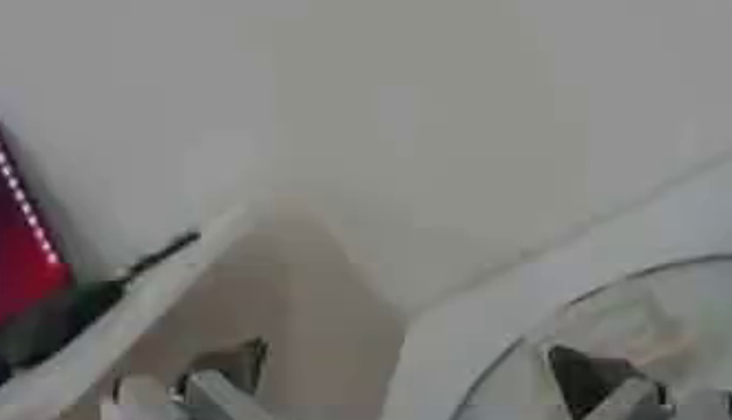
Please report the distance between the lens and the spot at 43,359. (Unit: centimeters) 59.8 cm
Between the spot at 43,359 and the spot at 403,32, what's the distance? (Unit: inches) 17.0 in
